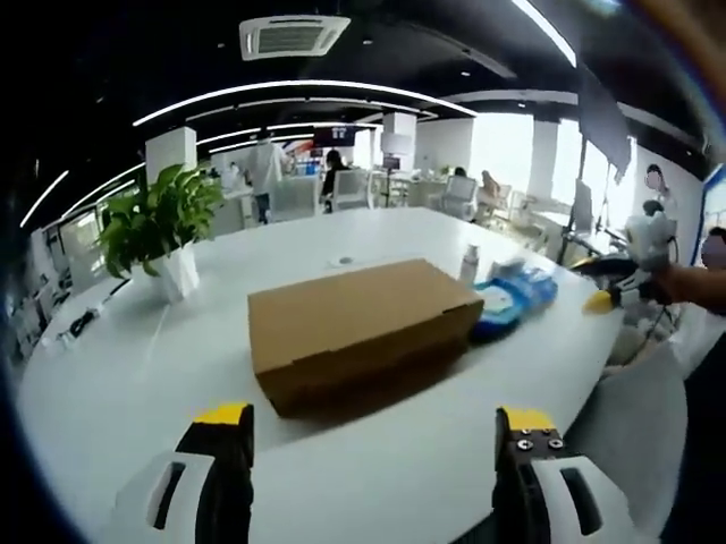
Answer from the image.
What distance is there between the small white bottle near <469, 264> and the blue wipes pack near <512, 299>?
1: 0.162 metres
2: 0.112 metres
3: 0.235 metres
2
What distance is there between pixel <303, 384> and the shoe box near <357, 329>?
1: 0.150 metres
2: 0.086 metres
2
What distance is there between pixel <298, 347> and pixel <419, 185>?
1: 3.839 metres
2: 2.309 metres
1
